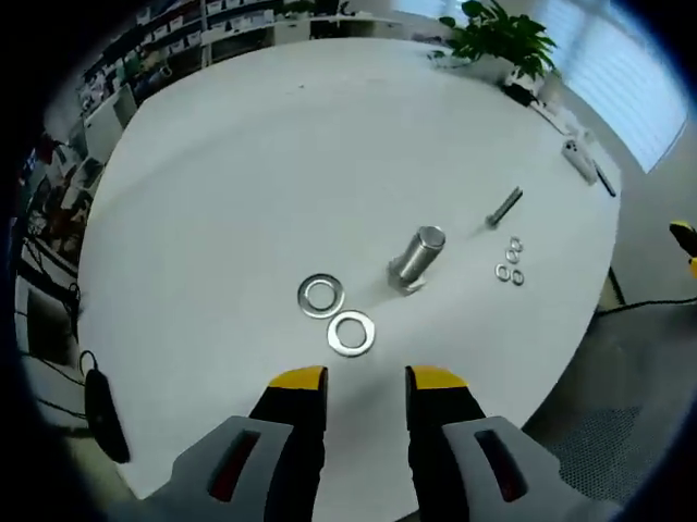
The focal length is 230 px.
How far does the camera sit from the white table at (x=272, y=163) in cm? 23.9
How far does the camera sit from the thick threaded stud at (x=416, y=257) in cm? 15.1
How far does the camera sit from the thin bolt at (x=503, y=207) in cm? 20.3
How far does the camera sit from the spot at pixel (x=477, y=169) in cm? 27.4
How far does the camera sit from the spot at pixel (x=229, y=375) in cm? 14.6
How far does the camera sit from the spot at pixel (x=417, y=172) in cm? 25.2
